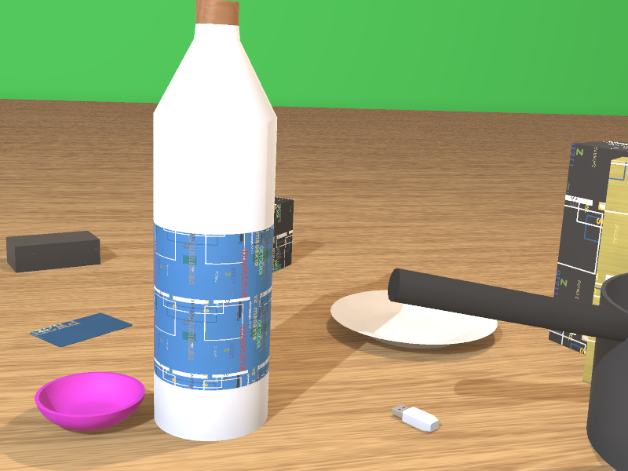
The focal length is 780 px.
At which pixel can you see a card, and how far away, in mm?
(80, 330), 778 mm

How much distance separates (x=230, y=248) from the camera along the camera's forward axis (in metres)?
0.54

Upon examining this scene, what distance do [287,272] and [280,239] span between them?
45mm

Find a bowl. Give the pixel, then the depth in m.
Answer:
(89,399), 0.617 m

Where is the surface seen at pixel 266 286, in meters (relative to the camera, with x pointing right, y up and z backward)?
(-0.035, -0.037, -0.573)

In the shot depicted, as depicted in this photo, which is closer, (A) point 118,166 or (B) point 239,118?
(B) point 239,118

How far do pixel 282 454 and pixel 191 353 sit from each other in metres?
0.10

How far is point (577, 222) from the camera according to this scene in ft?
2.52

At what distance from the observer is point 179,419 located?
57.1cm

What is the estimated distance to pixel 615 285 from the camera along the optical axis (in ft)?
2.06

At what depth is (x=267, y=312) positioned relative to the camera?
0.58 metres

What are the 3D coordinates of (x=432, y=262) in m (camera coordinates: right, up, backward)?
(0.166, -0.038, -1.099)

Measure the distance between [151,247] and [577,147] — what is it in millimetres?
609

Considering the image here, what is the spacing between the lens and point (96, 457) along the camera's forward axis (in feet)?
1.78

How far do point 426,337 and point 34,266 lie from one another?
499 mm

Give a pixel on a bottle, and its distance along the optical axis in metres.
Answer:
[213, 237], 0.536 metres

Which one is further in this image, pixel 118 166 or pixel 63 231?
pixel 118 166

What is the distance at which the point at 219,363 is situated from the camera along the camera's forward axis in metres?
0.56

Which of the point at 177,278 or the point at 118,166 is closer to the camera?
the point at 177,278

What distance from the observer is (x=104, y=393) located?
0.62 m

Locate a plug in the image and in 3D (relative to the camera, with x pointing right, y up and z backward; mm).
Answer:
(416, 418), at (79, -141, -603)
